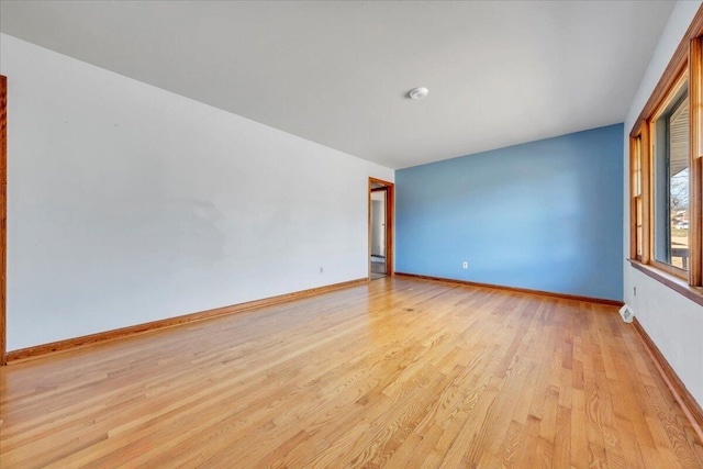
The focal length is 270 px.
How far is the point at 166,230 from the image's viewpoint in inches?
101

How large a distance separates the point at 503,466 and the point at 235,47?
281 centimetres

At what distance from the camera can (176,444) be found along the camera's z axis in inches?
45.5

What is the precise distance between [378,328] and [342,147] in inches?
111

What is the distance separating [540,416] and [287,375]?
1.41m

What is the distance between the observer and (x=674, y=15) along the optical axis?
1.58 m

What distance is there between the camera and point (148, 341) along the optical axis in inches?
87.7

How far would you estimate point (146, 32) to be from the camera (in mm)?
1794

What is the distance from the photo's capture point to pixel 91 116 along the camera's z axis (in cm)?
218

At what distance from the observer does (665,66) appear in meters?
1.79

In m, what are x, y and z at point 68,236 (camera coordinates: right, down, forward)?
(-2.20, 0.02, 2.07)

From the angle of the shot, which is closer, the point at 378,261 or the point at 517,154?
the point at 517,154

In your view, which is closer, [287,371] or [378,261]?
[287,371]

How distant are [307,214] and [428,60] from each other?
244 cm

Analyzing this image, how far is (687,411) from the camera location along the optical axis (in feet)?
4.37

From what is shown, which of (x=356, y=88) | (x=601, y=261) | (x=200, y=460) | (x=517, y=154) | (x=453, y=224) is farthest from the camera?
(x=453, y=224)

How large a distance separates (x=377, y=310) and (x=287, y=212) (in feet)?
5.66

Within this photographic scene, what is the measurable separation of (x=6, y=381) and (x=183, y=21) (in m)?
2.48

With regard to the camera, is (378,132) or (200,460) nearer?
(200,460)

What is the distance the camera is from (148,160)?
8.05 ft

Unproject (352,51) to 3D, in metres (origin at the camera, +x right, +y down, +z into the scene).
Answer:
(0.00, -1.33, 1.94)

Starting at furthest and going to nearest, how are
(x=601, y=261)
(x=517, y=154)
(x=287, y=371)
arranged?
(x=517, y=154)
(x=601, y=261)
(x=287, y=371)

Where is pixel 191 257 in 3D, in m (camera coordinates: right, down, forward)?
(-1.63, 0.23, 2.72)
